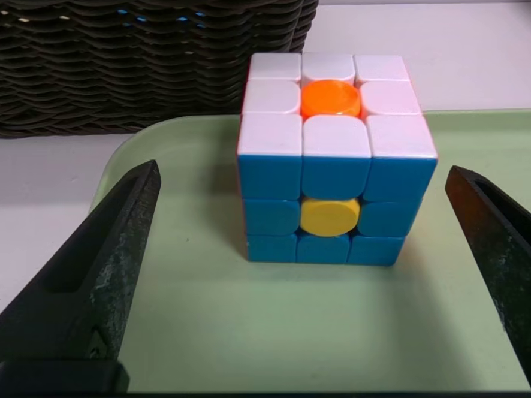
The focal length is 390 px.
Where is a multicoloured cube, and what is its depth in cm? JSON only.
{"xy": [338, 157], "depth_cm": 10.6}
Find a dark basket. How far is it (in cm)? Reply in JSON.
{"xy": [40, 51], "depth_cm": 15.2}
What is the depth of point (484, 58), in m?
0.255
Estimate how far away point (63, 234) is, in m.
0.160
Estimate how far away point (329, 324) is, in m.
0.130
